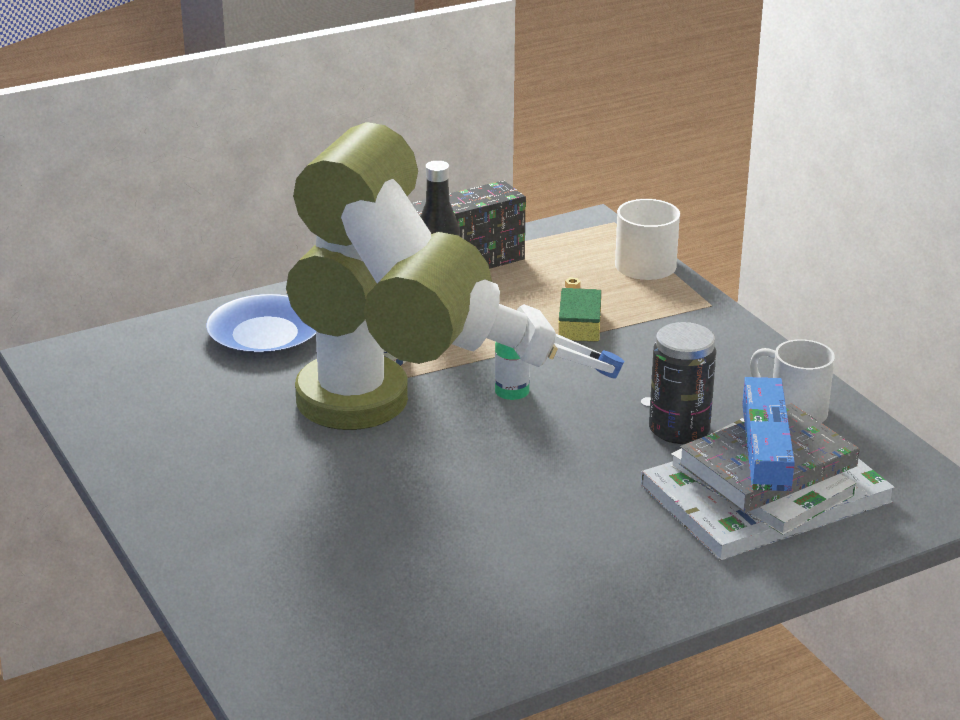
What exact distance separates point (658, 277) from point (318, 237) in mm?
623

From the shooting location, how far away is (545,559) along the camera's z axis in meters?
2.089

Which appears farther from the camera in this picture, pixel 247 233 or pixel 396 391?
pixel 247 233

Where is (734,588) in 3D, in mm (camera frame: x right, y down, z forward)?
(283, 254, 2044)

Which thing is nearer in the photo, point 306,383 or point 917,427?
point 306,383

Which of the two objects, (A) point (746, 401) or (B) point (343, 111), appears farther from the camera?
(B) point (343, 111)

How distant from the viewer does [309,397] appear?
2317mm

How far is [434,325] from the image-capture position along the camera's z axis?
6.742 feet

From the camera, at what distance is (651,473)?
7.214ft

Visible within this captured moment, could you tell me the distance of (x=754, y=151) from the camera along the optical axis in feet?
9.779

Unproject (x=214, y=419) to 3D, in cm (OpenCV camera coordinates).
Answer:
(-33.7, 7.6, 233.8)

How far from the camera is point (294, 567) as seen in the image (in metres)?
2.074

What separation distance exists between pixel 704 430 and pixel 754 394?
0.117 meters

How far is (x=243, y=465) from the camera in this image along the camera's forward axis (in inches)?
88.56

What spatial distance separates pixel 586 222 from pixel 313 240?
48.0cm

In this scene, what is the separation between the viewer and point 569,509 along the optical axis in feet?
7.127

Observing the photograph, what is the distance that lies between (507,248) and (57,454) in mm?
743
